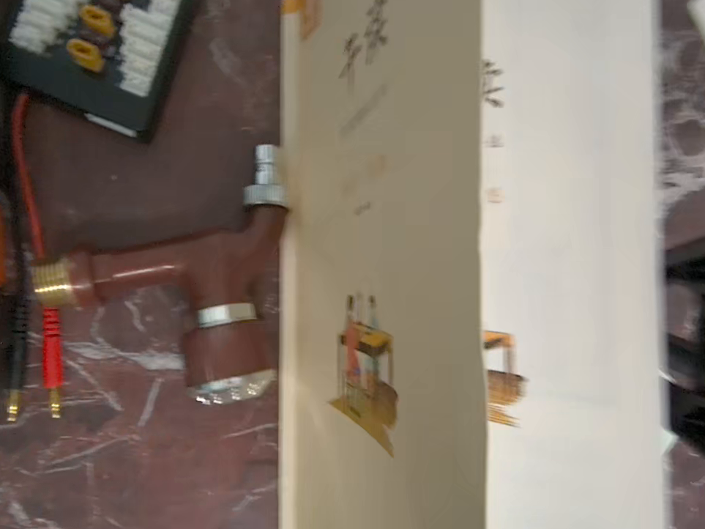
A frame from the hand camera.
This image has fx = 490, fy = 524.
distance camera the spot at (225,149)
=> The depth at the spot at (225,149) is 9.4 inches.
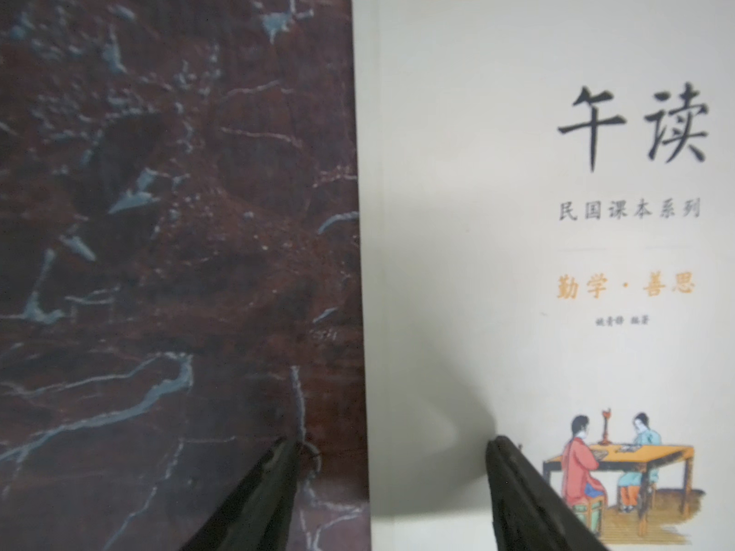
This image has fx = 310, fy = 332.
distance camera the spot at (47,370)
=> The depth at the spot at (47,370) is 3.9 inches.
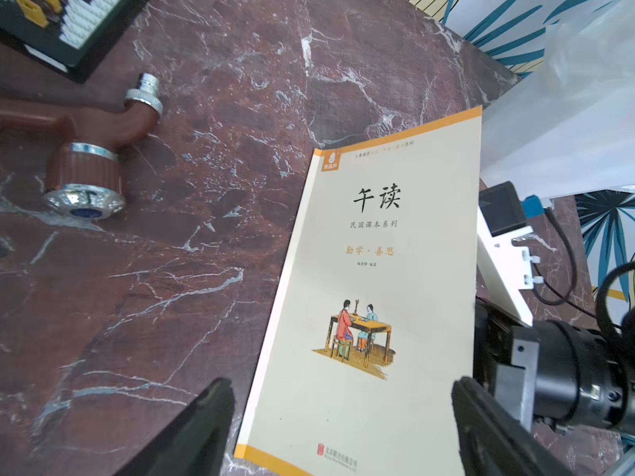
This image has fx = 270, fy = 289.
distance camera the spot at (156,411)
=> The depth at the spot at (156,411) is 7.8 inches.
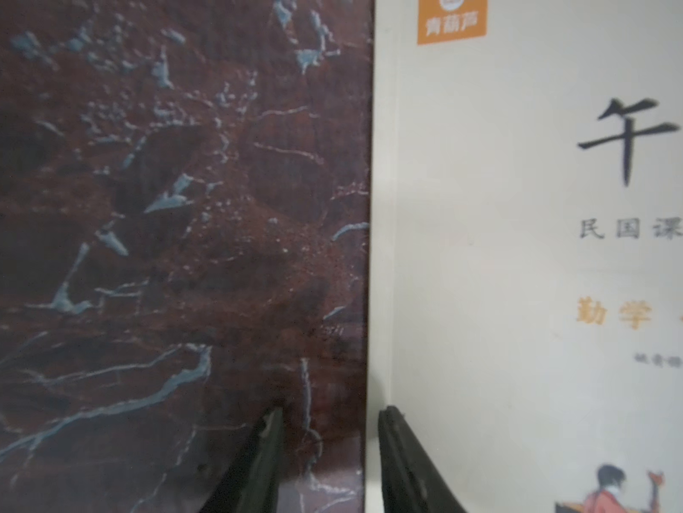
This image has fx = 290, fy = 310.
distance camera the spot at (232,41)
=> The depth at the spot at (232,41) is 3.5 inches.
